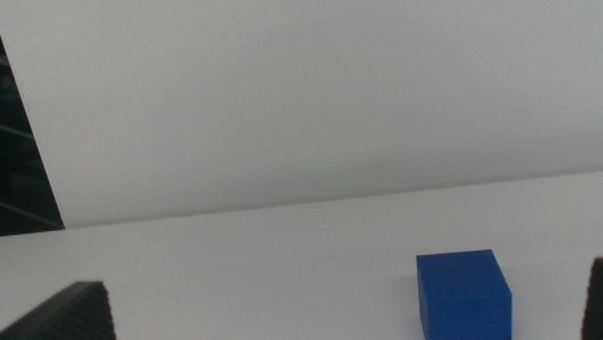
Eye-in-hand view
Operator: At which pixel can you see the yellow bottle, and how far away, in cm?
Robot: Not found
Operator: How much distance lies between the spot at (599, 98) and the blue cube at (464, 307), point to point?
Robot: 35.9 centimetres
